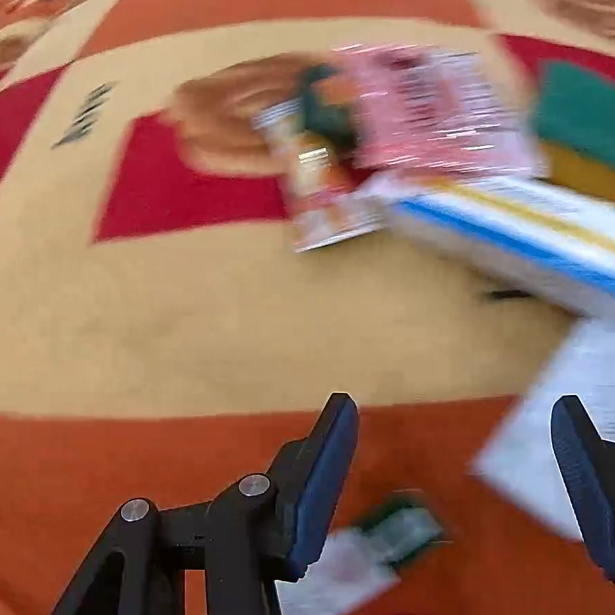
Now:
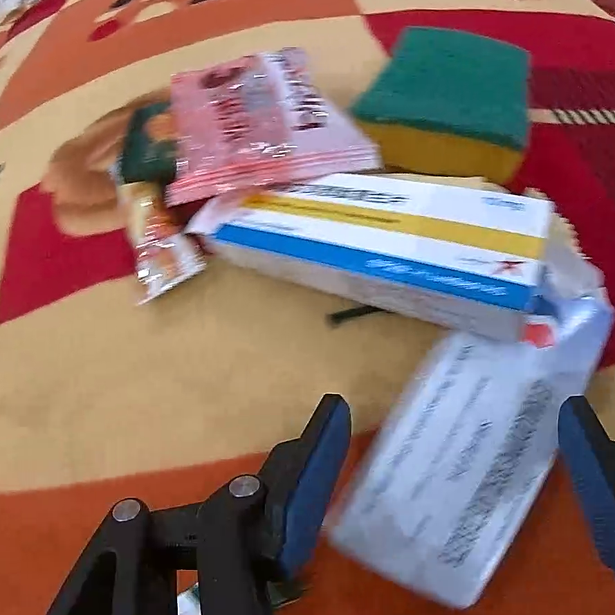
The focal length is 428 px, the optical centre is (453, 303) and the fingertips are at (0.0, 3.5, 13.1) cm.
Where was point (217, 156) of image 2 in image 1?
[402, 134]
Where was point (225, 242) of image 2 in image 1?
[408, 212]
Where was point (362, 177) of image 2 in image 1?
[530, 182]
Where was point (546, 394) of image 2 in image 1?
out of view
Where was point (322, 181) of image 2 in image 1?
[497, 179]
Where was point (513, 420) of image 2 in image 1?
out of view
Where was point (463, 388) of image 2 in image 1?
[593, 369]
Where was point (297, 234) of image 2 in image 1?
[480, 219]
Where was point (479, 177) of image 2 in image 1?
out of view
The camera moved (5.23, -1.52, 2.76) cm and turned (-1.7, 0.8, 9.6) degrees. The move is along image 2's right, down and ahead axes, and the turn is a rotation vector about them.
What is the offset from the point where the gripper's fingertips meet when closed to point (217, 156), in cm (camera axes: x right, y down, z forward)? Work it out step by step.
Match in image 1: (402, 134)
Lens distortion: too large to triangulate
Estimated depth ≈ 13.3 cm
Right of the camera ≈ -8.7 cm
Down from the camera ≈ -5.4 cm
From the fingertips = (right, down, depth) - fingertips = (-8.7, -5.4, 13.3) - (0.0, 3.5, 13.1) = (-8.7, -8.9, 0.2) cm
Would closing now pinch that exact spot? no
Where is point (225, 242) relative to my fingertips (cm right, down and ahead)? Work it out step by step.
Match in image 1: (408, 212)
Lens distortion: too large to triangulate
Estimated depth ≈ 13.1 cm
Right of the camera ≈ -7.9 cm
Down from the camera ≈ -2.1 cm
From the fingertips = (right, down, depth) - fingertips = (-7.9, -2.1, 13.1) - (0.0, 3.5, 13.1) = (-7.9, -5.6, 0.0) cm
Would closing now pinch that exact spot? no
